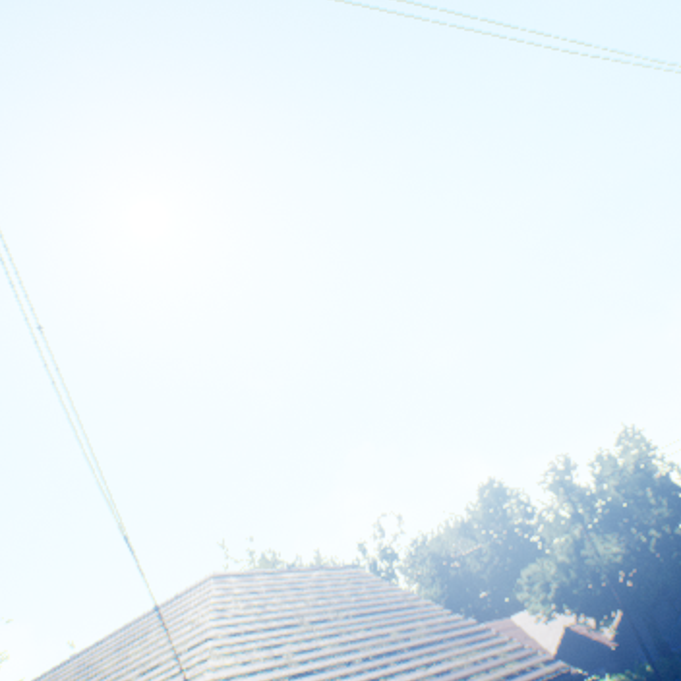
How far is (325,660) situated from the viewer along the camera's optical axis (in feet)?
40.5

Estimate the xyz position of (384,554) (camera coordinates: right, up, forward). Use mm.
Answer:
(3783, -17622, 53752)

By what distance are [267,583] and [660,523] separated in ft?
104

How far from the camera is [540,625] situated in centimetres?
5302

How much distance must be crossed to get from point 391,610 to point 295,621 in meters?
3.40

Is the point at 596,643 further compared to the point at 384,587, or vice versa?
the point at 596,643

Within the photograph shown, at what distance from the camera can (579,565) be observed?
3975 centimetres

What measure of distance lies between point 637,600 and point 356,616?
94.9ft

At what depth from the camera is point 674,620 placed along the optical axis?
146 ft

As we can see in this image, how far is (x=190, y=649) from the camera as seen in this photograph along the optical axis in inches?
486

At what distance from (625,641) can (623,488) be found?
15.5 m

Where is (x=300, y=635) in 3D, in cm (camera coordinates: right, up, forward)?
(-79, -595, 1327)

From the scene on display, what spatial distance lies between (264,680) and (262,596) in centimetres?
411

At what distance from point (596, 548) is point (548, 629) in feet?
63.1

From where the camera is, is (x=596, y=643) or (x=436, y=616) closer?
(x=436, y=616)

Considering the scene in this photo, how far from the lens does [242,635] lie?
496 inches

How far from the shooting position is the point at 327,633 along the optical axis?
13.7 metres

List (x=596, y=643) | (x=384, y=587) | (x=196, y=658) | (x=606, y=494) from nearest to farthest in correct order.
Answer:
(x=196, y=658) → (x=384, y=587) → (x=606, y=494) → (x=596, y=643)

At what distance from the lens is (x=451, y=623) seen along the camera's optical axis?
16408 millimetres

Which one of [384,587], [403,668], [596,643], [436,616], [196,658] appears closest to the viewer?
[196,658]

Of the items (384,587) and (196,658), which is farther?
(384,587)

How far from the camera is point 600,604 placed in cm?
3795

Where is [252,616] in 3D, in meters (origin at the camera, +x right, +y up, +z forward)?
(-1.84, -5.74, 13.70)
